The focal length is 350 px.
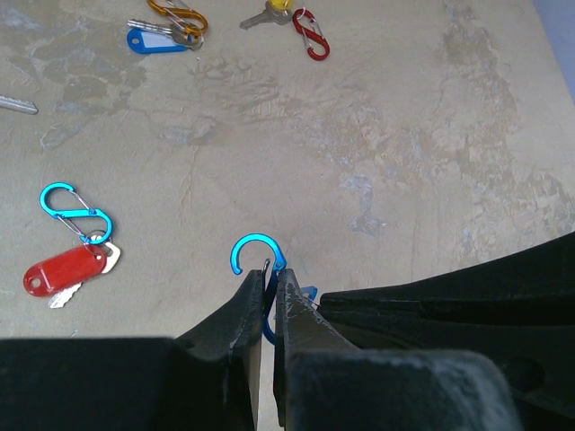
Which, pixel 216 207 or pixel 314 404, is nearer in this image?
pixel 314 404

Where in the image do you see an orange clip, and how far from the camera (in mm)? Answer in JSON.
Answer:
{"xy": [178, 13], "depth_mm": 281}

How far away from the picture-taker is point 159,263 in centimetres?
24.8

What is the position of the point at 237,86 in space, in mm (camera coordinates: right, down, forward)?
(-46, -111, 293)

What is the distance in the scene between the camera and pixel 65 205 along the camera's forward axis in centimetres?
23.5

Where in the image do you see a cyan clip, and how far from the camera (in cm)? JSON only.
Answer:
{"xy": [76, 213], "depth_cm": 23.2}

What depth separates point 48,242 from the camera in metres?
0.228

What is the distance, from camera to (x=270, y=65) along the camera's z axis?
1.006 feet

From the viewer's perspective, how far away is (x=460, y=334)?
9.5cm

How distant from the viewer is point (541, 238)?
0.379 meters

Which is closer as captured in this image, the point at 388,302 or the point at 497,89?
the point at 388,302

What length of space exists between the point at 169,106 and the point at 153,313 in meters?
0.156

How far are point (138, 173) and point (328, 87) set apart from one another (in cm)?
18.3

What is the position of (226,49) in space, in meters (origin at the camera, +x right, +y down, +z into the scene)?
(-0.055, -0.144, 0.295)

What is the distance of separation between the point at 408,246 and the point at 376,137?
4.16 inches

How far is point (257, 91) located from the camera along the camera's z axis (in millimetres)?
298

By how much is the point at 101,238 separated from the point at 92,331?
0.061 meters

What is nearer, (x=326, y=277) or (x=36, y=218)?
(x=36, y=218)

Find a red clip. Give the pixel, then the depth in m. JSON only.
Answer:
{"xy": [312, 34], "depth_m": 0.321}

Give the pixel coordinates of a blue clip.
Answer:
(239, 245)

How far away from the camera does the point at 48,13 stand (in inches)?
9.98
